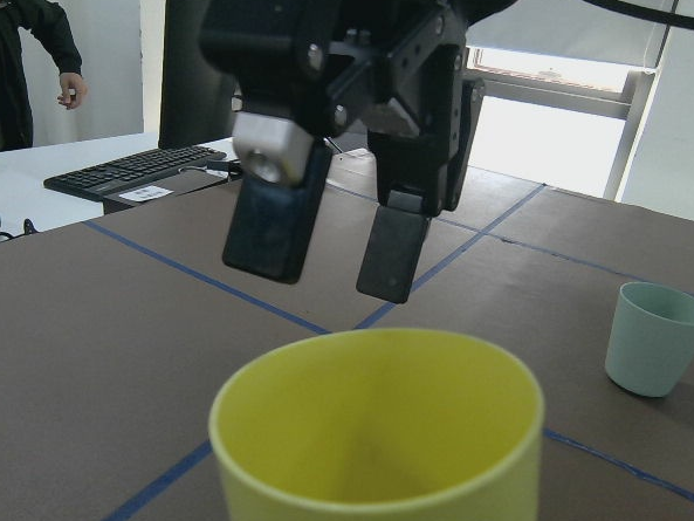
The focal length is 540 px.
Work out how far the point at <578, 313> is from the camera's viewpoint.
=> Close to 24.2 inches.
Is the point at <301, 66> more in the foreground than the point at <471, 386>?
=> Yes
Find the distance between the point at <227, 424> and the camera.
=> 4.9 inches or so.
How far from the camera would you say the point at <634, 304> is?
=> That's 19.6 inches.
